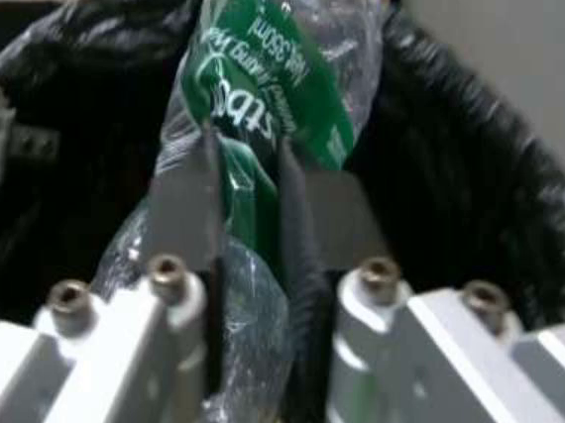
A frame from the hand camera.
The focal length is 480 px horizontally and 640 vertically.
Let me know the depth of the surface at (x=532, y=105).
79.3 centimeters

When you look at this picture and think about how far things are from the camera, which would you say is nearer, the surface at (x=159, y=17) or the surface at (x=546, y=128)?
the surface at (x=159, y=17)

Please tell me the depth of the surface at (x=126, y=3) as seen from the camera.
18.6 centimeters

